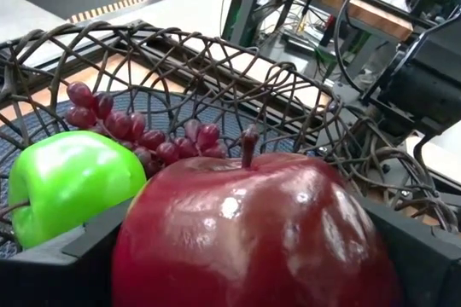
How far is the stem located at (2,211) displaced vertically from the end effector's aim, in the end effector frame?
2.8 cm down
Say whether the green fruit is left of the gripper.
yes
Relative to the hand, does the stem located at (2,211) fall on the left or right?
left
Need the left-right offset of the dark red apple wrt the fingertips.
0.5 cm left
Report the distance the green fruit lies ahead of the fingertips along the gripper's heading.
about 4.3 cm
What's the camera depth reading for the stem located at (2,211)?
about 15.6 cm
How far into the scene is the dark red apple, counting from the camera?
about 6.0 cm
